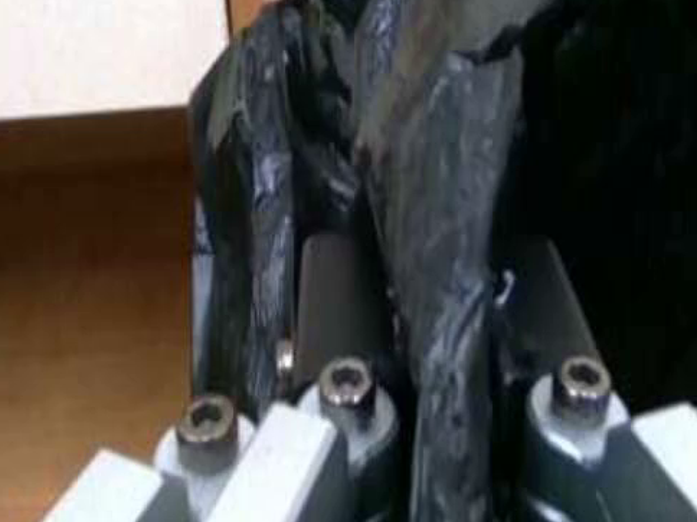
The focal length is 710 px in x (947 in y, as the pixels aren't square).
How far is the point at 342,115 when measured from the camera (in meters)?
0.133

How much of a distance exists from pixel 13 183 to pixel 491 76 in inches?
23.12

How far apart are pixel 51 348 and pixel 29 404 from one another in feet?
0.128

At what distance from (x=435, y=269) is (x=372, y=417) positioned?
0.017m

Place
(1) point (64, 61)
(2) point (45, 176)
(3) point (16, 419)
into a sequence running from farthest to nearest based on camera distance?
(2) point (45, 176) > (3) point (16, 419) > (1) point (64, 61)

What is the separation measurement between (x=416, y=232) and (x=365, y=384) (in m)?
0.018

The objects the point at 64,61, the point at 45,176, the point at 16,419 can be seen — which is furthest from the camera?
the point at 45,176

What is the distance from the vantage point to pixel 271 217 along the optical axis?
0.427 ft

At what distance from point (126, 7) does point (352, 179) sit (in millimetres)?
145

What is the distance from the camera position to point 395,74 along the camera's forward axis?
0.370 feet

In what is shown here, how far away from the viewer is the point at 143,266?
53.2 cm

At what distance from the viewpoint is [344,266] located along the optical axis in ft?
0.386

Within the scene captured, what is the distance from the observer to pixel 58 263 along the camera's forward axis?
1.751ft

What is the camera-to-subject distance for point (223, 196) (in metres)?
0.144

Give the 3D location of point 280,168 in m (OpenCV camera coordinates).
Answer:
(-0.013, -0.013, 0.132)

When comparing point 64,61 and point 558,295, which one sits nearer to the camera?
point 558,295

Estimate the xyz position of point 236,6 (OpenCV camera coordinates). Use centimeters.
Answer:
(-3.9, -6.8, 24.4)

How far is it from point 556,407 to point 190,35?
0.190 meters

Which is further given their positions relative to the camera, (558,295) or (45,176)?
(45,176)

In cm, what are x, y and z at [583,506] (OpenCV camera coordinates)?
(3.0, 2.4, 9.1)

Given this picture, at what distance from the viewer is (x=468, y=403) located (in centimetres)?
9.2

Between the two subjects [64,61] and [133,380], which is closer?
[64,61]

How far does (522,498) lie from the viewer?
0.097 meters
